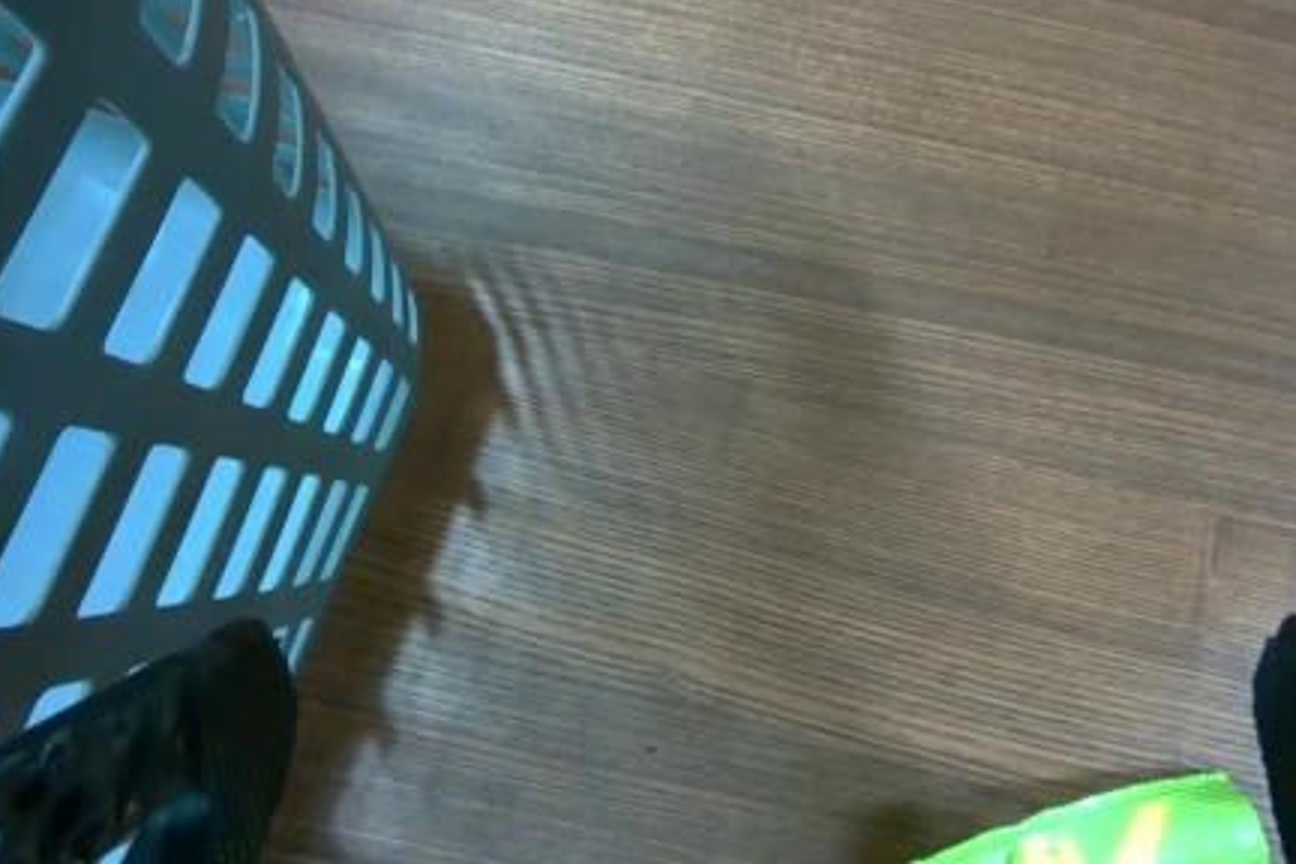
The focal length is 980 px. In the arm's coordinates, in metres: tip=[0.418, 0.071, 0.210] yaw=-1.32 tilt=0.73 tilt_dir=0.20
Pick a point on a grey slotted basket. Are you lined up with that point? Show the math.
Grey slotted basket: pixel (121, 304)
Spot straight below the gripper: (739, 620)
Error right in the image ≈ -0.089 m
Error up in the image ≈ 0.044 m
Image right, in the arm's axes = (cos(yaw), sin(yaw)) = (cos(-1.32), sin(-1.32)) = (0.248, -0.969)
Image up, in the arm's axes = (-sin(yaw), cos(yaw)) = (0.969, 0.248)
Move = error right × image right + error up × image up = -0.089 × (0.248, -0.969) + 0.044 × (0.969, 0.248) = (0.021, 0.097) m
Target = tip + move = (0.418, 0.071) + (0.021, 0.097) = (0.439, 0.168) m
Distance to move = √(0.021² + 0.097²) = 0.099 m
Lined up (within 0.02 m)? 0.099 ≥ 0.02, so no
